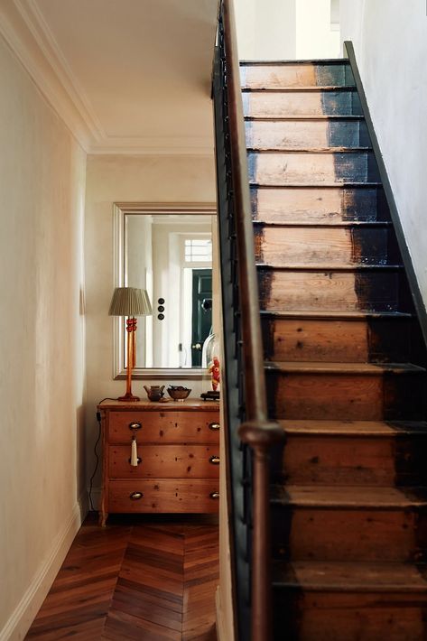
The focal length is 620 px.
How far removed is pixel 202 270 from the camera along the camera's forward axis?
16.0ft

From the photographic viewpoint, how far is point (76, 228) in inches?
177

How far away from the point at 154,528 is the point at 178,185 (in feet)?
8.47

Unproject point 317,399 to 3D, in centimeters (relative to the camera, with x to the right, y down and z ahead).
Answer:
(38, 29, 231)

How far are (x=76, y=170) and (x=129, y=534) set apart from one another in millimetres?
2571

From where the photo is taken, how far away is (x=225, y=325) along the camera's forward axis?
2.23m

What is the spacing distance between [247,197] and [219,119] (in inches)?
52.0

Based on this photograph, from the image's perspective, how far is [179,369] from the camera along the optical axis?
4.88 m

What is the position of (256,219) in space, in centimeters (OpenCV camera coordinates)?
(21, -48, 296)

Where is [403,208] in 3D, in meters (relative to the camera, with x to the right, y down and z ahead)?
(0.81, -0.48, 2.65)

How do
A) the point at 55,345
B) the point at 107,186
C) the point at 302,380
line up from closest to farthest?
the point at 302,380
the point at 55,345
the point at 107,186

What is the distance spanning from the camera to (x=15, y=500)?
9.45 ft

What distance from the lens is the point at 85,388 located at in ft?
15.8

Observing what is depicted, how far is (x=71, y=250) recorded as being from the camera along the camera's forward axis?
4.30m

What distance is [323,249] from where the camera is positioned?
9.30 ft

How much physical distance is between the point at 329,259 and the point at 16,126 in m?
1.58

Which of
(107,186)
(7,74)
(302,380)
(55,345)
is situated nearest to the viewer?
(302,380)

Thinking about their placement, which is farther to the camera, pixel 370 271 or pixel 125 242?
pixel 125 242

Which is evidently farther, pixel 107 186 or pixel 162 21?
pixel 107 186

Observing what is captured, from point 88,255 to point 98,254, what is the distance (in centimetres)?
8

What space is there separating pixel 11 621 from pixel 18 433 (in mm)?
811

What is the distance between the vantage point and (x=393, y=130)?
9.23 ft

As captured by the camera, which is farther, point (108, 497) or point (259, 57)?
point (259, 57)
